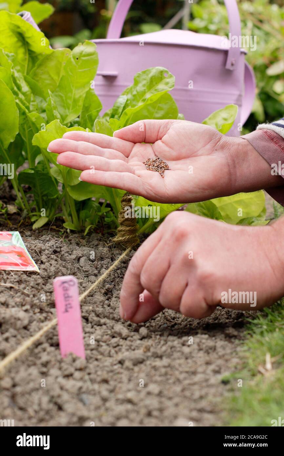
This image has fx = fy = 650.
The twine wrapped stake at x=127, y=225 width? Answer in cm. ~2.1 cm
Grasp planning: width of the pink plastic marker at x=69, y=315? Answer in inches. ~0.7 in
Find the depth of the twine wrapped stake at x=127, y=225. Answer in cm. ~74.7 cm
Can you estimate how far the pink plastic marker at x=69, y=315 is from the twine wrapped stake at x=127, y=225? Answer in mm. ~210 mm
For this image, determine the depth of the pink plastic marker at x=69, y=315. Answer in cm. ~55.7 cm
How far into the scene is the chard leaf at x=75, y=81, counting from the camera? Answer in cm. ~78.3 cm
